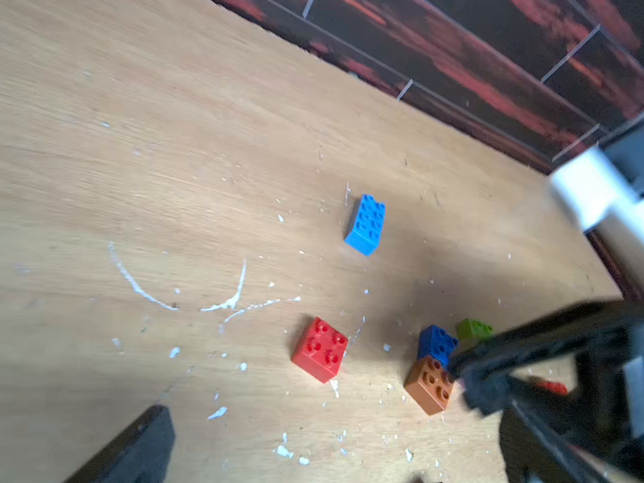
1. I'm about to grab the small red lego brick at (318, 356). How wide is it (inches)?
1.4
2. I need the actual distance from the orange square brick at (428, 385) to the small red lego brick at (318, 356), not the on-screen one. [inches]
4.0
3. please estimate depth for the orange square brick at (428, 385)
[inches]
11.0
